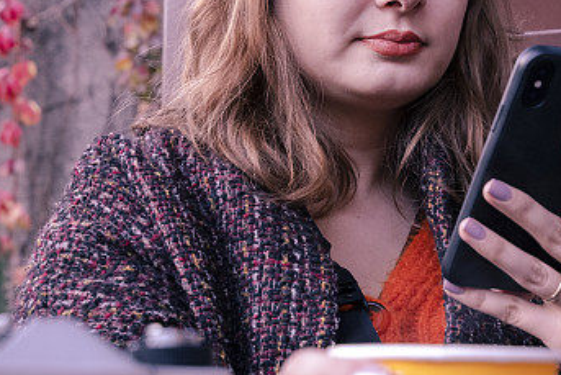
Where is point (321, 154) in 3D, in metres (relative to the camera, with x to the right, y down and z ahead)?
(0.05, -0.04, 1.48)

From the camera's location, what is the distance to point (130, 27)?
378cm

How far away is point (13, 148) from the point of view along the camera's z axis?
13.1ft

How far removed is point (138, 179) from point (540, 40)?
3.47 feet

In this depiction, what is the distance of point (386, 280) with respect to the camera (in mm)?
1486

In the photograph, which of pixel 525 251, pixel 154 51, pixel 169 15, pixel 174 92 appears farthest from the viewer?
pixel 154 51

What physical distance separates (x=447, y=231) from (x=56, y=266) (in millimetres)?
468

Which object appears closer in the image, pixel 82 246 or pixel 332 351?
pixel 332 351

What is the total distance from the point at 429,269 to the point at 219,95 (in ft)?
1.13

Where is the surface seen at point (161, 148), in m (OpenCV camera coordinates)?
(-0.14, -0.05, 1.47)

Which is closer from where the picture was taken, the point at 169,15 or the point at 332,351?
the point at 332,351

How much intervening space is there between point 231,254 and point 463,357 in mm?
779

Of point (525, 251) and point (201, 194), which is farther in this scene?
point (201, 194)

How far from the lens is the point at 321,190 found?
1.46 m

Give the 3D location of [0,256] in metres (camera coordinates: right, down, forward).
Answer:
(-0.77, 0.19, 3.39)

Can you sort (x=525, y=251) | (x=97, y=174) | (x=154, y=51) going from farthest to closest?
(x=154, y=51) > (x=97, y=174) > (x=525, y=251)

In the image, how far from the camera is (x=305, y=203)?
1.45 metres

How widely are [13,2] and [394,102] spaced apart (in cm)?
272

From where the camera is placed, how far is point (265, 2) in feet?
5.02

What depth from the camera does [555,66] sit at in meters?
1.12

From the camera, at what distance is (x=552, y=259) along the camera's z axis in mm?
1217

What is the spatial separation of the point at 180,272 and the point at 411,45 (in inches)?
14.4

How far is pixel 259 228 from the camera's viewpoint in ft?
4.54
